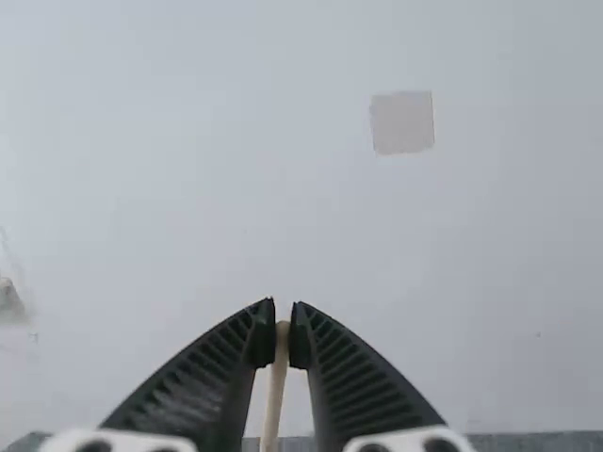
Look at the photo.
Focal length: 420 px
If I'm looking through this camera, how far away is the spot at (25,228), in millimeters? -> It's roughly 584 millimeters from the lens.
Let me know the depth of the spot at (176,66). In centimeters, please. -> Looks like 46.0 centimeters.
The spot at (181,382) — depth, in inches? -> Depth: 3.5 inches.
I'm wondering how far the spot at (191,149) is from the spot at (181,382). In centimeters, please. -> About 42.5 centimeters, straight-line.
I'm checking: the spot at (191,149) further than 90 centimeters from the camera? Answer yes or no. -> no
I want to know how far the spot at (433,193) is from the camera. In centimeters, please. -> Maybe 42.6 centimeters.
